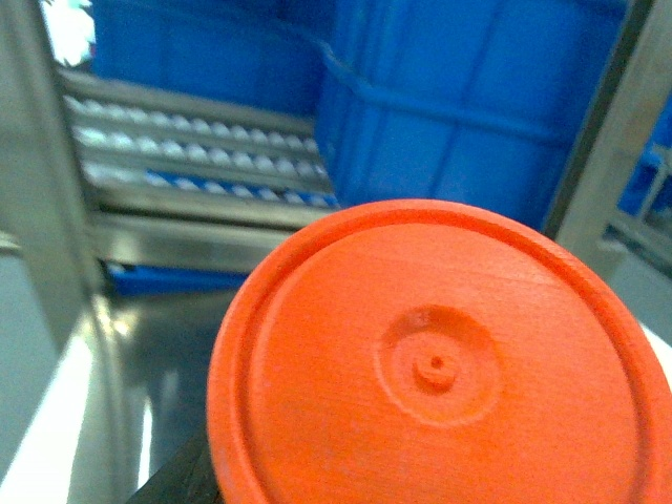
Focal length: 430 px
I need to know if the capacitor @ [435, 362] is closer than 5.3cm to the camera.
no

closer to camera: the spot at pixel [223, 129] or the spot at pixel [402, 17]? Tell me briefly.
The spot at pixel [402, 17] sits closer.

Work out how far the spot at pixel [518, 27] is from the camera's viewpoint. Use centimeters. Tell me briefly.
Maybe 50.8cm.

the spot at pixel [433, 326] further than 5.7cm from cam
yes

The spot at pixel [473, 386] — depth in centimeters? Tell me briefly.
Maybe 7.2cm.

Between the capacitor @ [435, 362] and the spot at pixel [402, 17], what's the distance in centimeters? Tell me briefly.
51.5cm

